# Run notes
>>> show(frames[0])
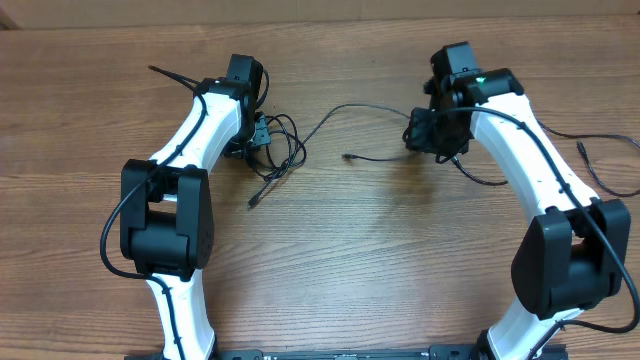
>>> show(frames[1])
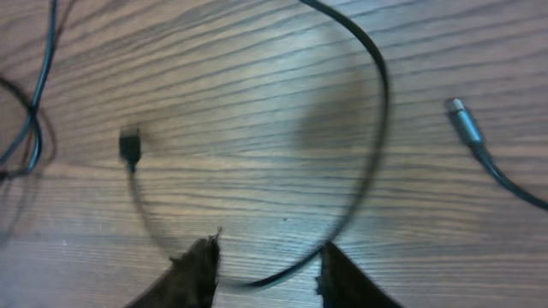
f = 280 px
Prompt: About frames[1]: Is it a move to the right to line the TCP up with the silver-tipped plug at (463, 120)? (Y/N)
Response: Y

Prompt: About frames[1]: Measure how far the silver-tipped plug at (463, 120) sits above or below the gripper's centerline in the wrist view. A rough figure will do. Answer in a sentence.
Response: The up/down offset of the silver-tipped plug at (463, 120) from the tool axis, in the tool frame, is 2 cm up.

